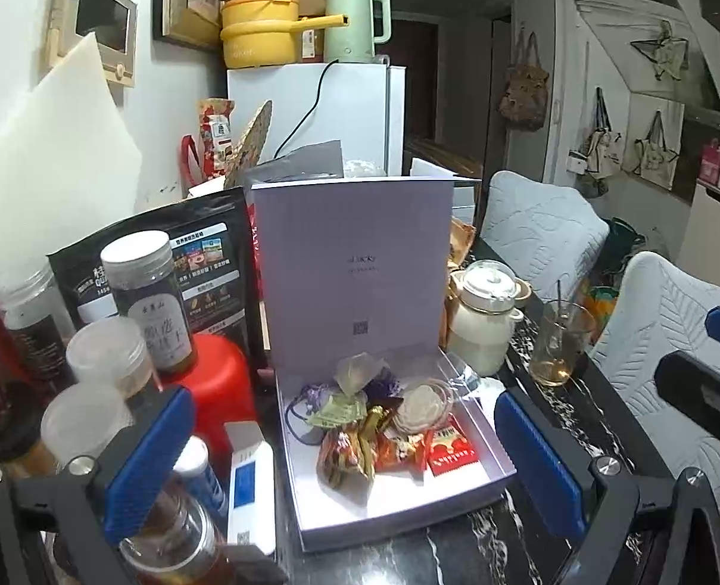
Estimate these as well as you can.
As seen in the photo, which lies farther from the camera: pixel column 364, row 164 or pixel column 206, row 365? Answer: pixel column 364, row 164
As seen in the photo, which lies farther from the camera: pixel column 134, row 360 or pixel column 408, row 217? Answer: pixel column 408, row 217
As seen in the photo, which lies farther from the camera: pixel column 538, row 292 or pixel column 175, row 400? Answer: pixel column 538, row 292
